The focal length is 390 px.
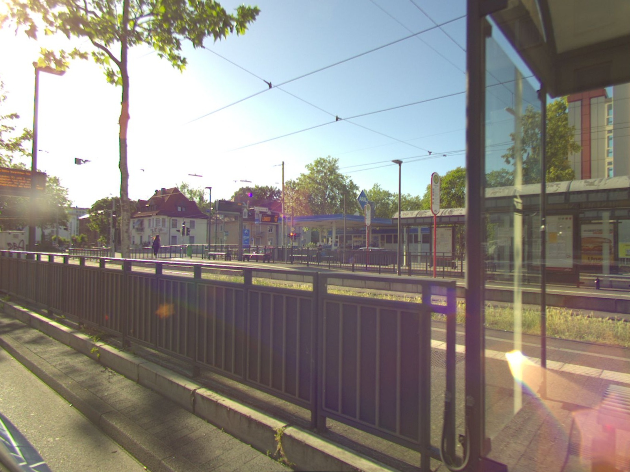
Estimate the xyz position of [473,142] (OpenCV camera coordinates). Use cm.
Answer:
(74, -42, 182)

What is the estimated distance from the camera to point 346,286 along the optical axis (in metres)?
14.2

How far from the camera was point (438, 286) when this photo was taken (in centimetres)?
1183

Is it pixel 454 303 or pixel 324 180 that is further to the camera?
pixel 324 180

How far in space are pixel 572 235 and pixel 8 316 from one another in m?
14.5

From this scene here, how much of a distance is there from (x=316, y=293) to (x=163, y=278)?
8.73 metres

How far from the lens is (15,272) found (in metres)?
7.78

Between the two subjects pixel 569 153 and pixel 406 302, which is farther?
pixel 569 153

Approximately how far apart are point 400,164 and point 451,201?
976 inches

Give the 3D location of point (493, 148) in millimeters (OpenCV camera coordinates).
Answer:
(839, -398, 1830)

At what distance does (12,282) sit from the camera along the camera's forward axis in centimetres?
782

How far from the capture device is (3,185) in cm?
1248

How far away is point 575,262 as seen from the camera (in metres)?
11.9

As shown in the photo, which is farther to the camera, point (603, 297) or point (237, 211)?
point (237, 211)

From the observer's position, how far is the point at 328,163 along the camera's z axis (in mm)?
71679

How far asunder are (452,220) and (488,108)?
1808 centimetres

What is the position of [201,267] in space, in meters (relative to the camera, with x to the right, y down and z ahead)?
(-5.96, 1.62, 20.78)

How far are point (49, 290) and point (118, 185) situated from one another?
220 centimetres

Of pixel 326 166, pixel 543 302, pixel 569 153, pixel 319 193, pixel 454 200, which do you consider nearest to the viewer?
pixel 543 302

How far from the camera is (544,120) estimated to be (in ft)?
9.45

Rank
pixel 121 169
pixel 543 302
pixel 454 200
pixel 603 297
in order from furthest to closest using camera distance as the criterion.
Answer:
pixel 454 200
pixel 543 302
pixel 603 297
pixel 121 169

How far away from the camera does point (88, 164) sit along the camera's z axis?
63.7 feet

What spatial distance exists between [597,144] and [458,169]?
48.9 ft
